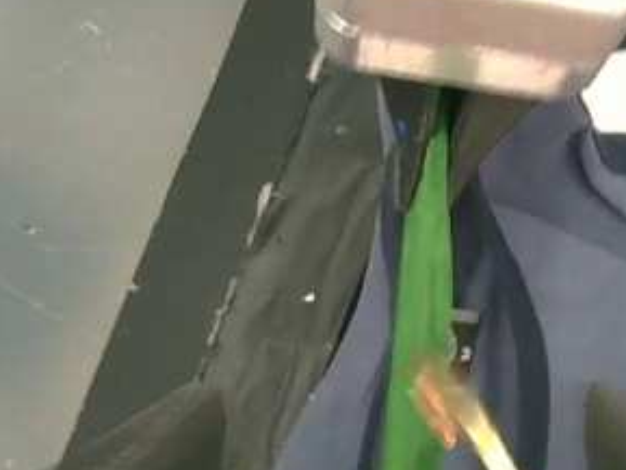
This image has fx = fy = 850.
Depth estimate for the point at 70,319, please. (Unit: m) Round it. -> 0.47 m
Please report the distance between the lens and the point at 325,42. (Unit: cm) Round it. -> 12 cm
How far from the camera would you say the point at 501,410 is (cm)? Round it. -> 36 cm
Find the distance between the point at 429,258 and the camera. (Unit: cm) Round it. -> 21 cm
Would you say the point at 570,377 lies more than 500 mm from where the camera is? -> No
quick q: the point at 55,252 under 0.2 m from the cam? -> No
